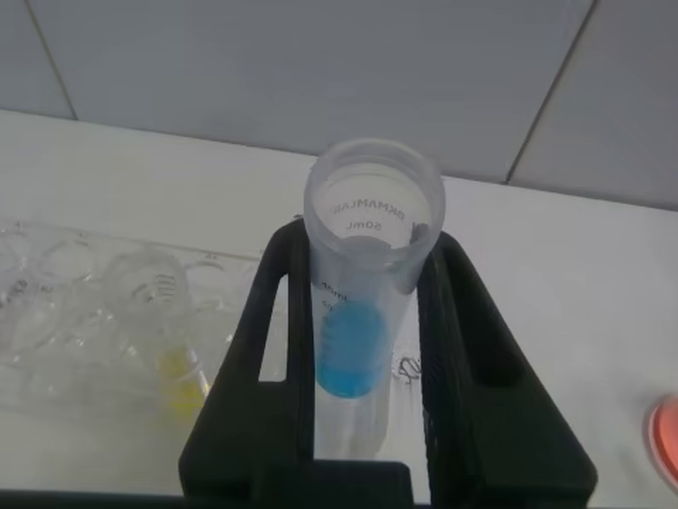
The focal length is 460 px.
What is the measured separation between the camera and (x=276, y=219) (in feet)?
1.19

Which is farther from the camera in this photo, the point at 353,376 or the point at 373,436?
the point at 373,436

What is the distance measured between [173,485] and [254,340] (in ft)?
0.63

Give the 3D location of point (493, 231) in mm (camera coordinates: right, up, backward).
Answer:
(124, 19, -372)

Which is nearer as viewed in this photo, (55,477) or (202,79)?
(55,477)

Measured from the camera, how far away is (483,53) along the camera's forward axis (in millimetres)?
327

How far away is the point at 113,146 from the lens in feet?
1.33

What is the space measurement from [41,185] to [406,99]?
0.30m

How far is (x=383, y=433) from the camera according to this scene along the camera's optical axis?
262 mm

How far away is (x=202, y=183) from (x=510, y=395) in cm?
34.8

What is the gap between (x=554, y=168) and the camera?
0.39 meters

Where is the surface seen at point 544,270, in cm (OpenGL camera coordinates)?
(15.5, -1.2, -35.0)

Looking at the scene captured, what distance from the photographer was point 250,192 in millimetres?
379

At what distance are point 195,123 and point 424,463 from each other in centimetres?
33.0

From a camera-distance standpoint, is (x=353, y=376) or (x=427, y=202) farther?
(x=353, y=376)

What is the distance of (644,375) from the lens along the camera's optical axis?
0.30 metres

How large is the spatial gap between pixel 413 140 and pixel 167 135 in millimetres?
223

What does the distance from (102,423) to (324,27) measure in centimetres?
29.6

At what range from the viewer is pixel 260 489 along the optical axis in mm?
62

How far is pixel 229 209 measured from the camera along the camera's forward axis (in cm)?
36.6

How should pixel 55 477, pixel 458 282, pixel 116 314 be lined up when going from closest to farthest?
pixel 458 282 → pixel 55 477 → pixel 116 314

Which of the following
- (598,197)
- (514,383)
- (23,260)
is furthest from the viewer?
(598,197)

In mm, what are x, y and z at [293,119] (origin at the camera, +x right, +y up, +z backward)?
(-39, 115, -390)
